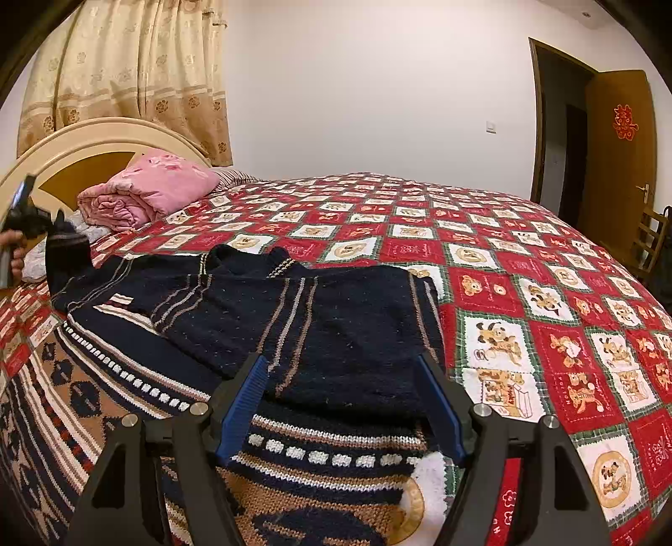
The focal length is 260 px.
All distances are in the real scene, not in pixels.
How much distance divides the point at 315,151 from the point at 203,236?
163.6 centimetres

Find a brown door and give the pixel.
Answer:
(622,139)

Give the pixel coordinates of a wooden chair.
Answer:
(651, 240)

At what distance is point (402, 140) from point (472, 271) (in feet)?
5.85

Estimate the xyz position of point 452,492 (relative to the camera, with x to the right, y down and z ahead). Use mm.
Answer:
(65, 116, 103)

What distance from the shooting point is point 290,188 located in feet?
3.28

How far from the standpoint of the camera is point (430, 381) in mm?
91

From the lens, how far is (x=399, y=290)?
0.801 feet

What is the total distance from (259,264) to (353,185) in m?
0.77

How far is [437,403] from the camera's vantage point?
0.274 ft

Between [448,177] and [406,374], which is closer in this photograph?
[406,374]

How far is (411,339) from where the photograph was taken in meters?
0.19

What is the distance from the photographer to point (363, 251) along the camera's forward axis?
382 millimetres

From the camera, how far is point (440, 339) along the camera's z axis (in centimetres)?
19.4

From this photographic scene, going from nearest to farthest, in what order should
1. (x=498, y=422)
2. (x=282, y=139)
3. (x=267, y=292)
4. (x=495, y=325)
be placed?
(x=498, y=422) < (x=495, y=325) < (x=267, y=292) < (x=282, y=139)

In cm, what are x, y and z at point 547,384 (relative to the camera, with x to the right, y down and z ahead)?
(18.2, 8.3, 15.9)

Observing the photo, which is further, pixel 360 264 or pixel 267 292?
pixel 360 264

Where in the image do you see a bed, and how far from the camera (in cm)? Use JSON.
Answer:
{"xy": [525, 261], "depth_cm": 35.2}

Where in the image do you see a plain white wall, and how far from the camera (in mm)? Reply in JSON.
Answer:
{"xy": [378, 84], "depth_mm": 1477}

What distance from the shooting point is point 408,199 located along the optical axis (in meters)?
0.76

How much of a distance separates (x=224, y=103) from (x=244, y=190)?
1.08 m
